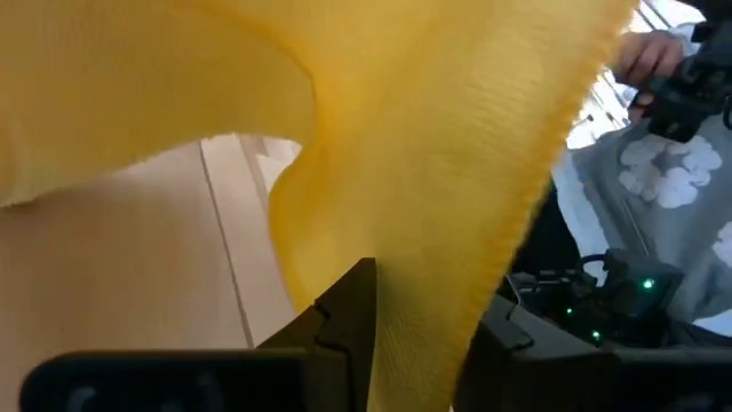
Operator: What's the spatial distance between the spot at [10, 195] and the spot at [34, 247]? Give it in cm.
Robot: Approx. 1.9 centimeters.
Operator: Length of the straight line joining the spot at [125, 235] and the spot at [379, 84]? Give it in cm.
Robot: Approx. 12.1 centimeters.
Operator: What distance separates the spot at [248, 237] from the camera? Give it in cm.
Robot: Approx. 20.9 centimeters.
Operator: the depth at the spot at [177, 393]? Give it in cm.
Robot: Approx. 3.5 centimeters.
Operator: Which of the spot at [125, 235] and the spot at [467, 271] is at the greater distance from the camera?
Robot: The spot at [125, 235].
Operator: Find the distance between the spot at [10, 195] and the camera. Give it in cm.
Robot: Approx. 12.3 centimeters.
